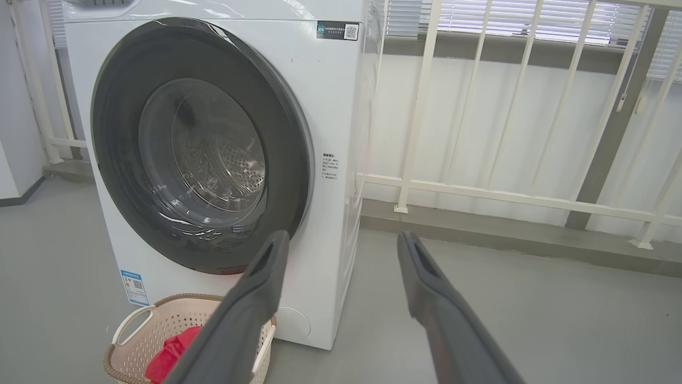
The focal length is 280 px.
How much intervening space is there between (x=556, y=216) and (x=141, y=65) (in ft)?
6.189

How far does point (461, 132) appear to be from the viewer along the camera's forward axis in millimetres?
1373

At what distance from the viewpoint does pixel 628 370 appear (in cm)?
68.7

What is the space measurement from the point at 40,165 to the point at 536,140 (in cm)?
297.6

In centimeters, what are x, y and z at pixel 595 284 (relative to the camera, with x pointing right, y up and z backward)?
(104.2, -37.7, -108.5)

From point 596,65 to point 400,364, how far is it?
1536 millimetres

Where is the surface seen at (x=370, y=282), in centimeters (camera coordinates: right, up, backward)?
(10.8, -33.6, -99.8)

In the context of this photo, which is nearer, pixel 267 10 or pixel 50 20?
pixel 267 10

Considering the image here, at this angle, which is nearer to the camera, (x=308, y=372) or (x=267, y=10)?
(x=267, y=10)

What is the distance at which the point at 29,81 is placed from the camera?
5.456 ft

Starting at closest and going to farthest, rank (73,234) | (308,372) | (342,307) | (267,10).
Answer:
1. (267,10)
2. (308,372)
3. (342,307)
4. (73,234)

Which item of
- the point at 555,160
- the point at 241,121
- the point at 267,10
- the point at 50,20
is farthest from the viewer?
the point at 50,20

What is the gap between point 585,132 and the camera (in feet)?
4.440

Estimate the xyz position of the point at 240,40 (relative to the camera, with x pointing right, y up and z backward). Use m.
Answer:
(-0.160, 0.240, -0.450)

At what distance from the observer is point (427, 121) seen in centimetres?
147.8

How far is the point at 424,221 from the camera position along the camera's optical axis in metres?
1.401

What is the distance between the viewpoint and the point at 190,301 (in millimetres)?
643

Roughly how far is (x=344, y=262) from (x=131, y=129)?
0.563 metres

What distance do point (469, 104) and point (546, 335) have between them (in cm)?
98.4

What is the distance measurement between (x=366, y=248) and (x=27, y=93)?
2.354 meters

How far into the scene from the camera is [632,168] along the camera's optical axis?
1.232 metres

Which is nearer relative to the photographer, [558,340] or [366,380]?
[366,380]

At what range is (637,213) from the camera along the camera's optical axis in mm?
1293
